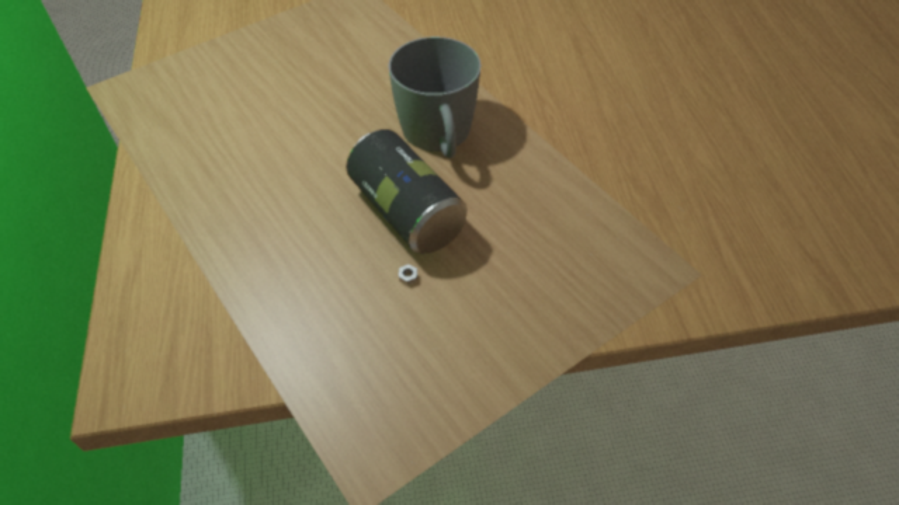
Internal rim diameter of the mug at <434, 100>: 9 cm
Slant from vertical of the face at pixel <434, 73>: 6°
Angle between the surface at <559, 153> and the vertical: 89°
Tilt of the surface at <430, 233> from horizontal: 90°
